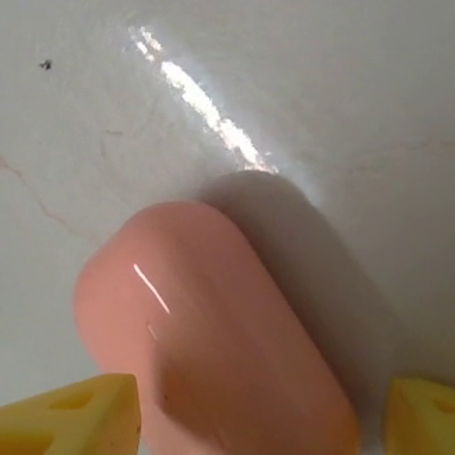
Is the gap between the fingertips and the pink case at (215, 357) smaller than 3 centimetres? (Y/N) Y
